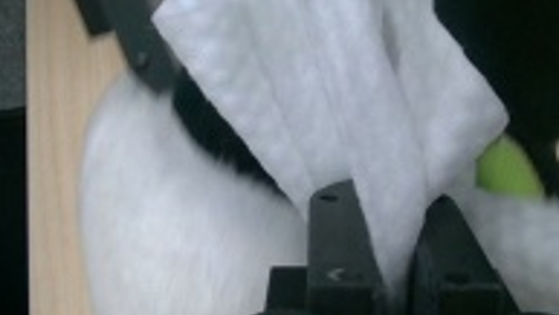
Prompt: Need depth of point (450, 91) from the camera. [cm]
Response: about 10.8 cm

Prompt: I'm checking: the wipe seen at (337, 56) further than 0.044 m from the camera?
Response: yes

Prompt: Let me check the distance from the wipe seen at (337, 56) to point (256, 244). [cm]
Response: about 4.4 cm

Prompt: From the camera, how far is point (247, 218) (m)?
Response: about 0.125 m

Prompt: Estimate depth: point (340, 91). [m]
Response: about 0.095 m

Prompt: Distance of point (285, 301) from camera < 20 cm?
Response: yes

